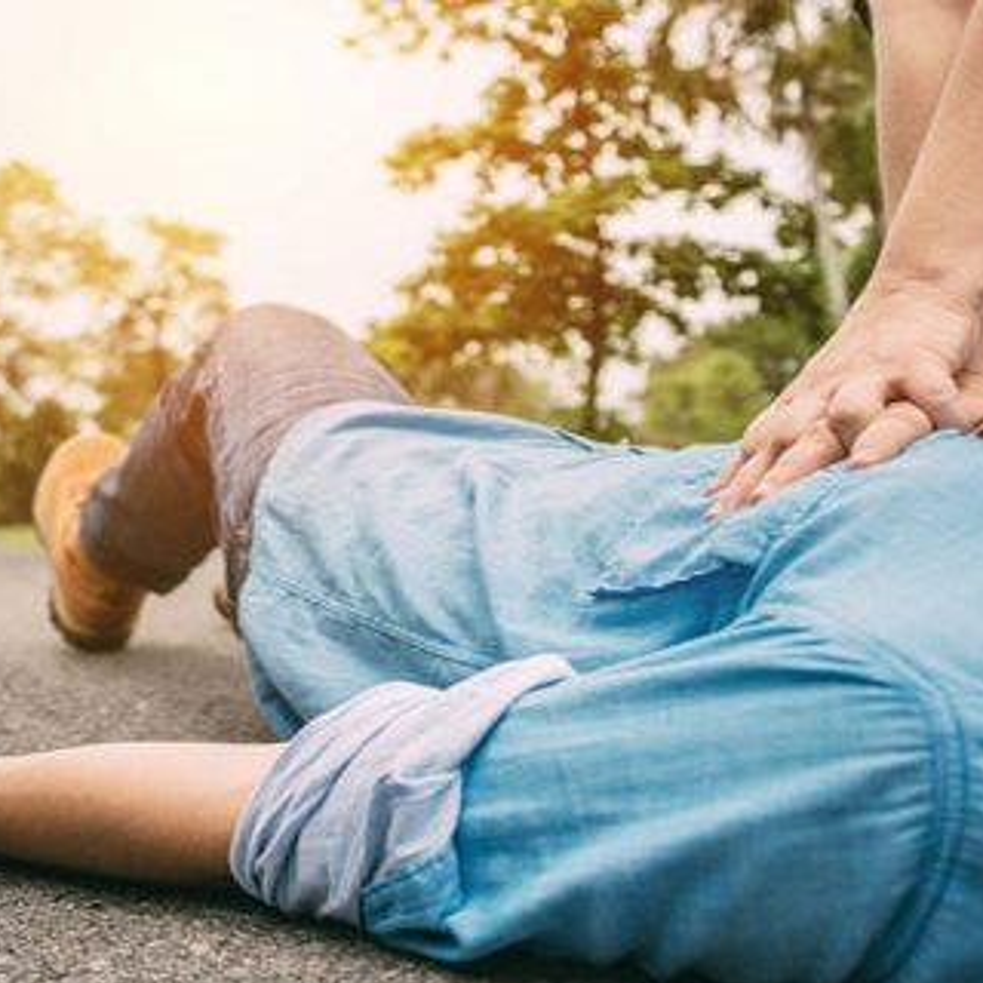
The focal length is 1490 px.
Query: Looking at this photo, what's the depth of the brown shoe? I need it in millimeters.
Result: 1473 mm from the camera.
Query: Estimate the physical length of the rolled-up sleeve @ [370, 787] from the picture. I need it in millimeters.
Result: It's about 172 mm long.
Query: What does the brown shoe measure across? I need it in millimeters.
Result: I'd say 100 mm.
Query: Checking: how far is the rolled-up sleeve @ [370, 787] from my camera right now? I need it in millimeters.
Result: Roughly 640 mm from the viewpoint.
